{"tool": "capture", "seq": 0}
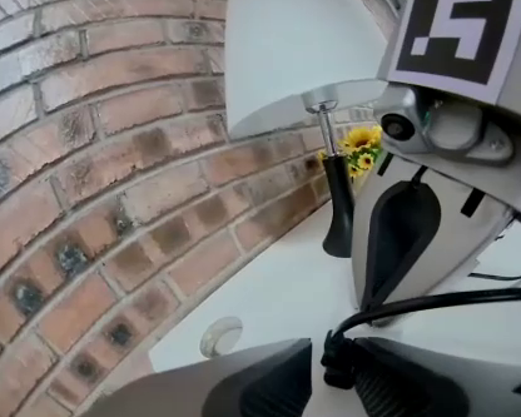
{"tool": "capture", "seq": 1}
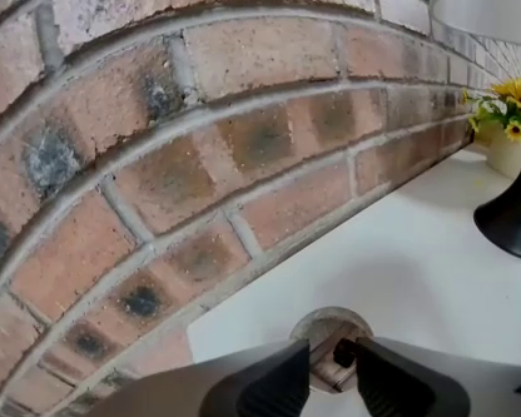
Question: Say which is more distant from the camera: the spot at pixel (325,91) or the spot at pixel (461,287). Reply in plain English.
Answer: When the spot at pixel (325,91) and the spot at pixel (461,287) are compared by camera distance, the farther is the spot at pixel (325,91).

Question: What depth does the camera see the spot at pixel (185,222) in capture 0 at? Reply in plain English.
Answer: The camera sees the spot at pixel (185,222) in capture 0 at a depth of 28.0 centimetres.

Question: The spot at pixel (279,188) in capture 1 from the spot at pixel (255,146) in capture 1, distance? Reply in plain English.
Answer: The distance separating the spot at pixel (279,188) in capture 1 and the spot at pixel (255,146) in capture 1 is roughly 3.8 centimetres.

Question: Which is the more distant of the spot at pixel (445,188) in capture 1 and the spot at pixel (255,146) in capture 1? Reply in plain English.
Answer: Of the two, the spot at pixel (445,188) in capture 1 and the spot at pixel (255,146) in capture 1, the farther is the spot at pixel (445,188) in capture 1.

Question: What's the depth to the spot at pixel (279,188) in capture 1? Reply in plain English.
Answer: Relative to the camera, the spot at pixel (279,188) in capture 1 sits at a depth of 15.4 centimetres.

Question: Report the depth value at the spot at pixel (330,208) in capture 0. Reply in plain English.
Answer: The spot at pixel (330,208) in capture 0 has a depth from the camera of 43.5 centimetres.

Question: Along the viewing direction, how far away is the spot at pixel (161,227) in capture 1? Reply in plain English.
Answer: The estimated depth of the spot at pixel (161,227) in capture 1 from the camera is 13.0 centimetres.

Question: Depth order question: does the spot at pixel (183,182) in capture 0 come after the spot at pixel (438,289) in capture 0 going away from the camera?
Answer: yes

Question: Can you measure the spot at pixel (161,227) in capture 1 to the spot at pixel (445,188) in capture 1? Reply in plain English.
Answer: The distance separating the spot at pixel (161,227) in capture 1 and the spot at pixel (445,188) in capture 1 is roughly 31.3 centimetres.

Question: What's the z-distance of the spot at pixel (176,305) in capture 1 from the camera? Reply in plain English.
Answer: By my estimate, the spot at pixel (176,305) in capture 1 is 14.8 centimetres from the camera.

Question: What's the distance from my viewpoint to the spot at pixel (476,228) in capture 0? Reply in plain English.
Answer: The z-distance from the camera to the spot at pixel (476,228) in capture 0 is 5.5 centimetres.

